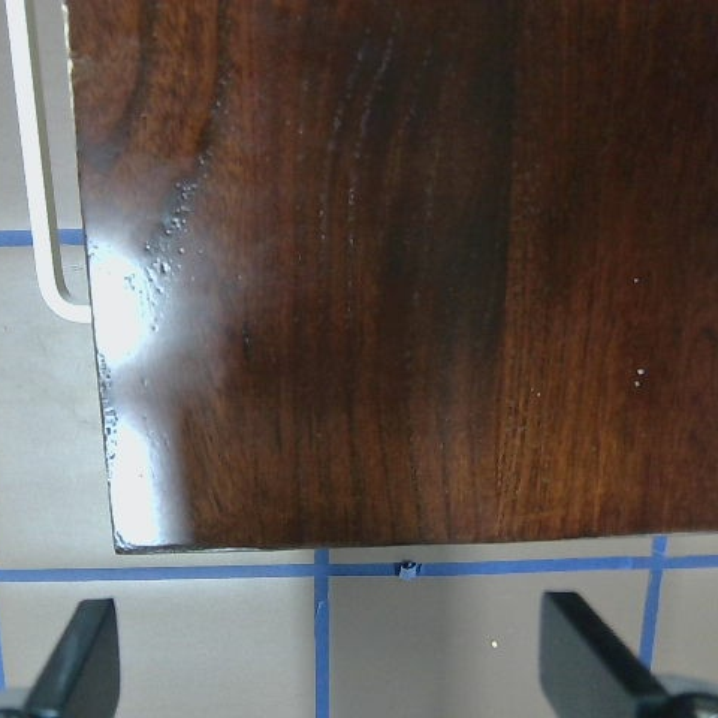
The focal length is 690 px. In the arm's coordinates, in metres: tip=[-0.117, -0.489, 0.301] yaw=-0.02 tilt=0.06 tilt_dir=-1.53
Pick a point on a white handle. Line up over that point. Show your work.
White handle: pixel (21, 23)
Going straight down, the gripper lands at: (304, 472)
Error right in the picture ~ -0.105 m
Error up in the picture ~ 0.170 m
Picture right, in the arm's axes = (cos(yaw), sin(yaw)) = (cos(-0.02), sin(-0.02)) = (1.000, -0.020)
Picture up, in the arm's axes = (-sin(yaw), cos(yaw)) = (0.020, 1.000)
Move = error right * picture right + error up * picture up = -0.105 * (1.000, -0.020) + 0.170 * (0.020, 1.000) = (-0.102, 0.172) m
Goal = tip + move = (-0.117, -0.489) + (-0.102, 0.172) = (-0.219, -0.317) m
Length of the move = sqrt((-0.102)**2 + 0.172**2) = 0.200 m
Lined up before the move (within 0.02 m)? 0.200 >= 0.02, so no
